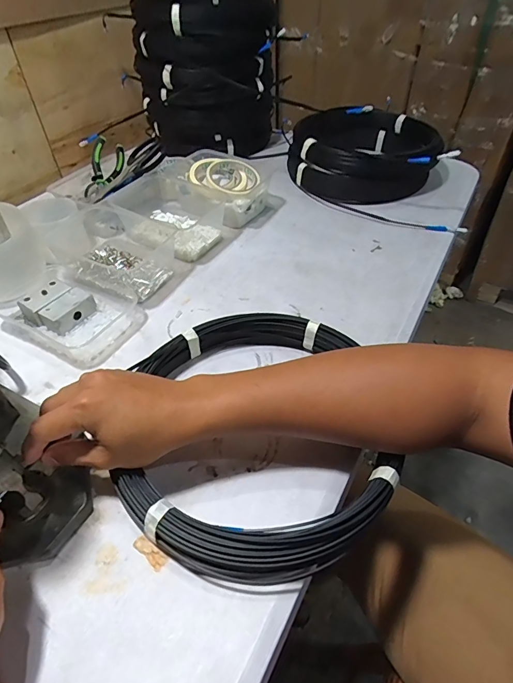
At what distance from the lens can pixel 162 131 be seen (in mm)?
850

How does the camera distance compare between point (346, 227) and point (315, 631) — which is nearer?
point (346, 227)

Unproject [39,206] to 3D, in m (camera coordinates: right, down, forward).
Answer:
(-0.338, -0.210, 0.619)

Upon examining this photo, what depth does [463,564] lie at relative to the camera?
0.423 metres

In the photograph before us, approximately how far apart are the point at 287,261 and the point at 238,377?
32.5 cm

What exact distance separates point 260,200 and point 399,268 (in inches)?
10.70

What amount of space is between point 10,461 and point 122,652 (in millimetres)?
161

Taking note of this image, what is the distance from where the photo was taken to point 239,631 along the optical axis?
11.41 inches

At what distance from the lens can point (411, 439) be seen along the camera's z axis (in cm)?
32.2

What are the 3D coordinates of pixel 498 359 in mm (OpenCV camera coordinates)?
(193, 15, 316)

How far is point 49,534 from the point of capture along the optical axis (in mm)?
334

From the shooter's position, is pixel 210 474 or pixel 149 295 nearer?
pixel 210 474

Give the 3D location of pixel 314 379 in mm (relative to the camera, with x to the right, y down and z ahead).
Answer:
(48, 32, 329)

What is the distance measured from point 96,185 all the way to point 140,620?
667 mm

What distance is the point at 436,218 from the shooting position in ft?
2.234

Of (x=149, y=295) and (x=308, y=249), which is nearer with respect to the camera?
(x=149, y=295)

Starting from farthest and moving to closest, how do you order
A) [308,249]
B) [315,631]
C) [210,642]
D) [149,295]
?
[315,631] → [308,249] → [149,295] → [210,642]

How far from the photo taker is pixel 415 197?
742 millimetres

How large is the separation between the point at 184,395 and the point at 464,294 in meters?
1.601

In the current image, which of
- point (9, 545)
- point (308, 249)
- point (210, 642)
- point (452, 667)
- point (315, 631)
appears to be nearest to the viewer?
point (210, 642)

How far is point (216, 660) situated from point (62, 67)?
1070 mm

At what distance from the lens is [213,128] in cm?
81.0

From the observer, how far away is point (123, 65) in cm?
95.4
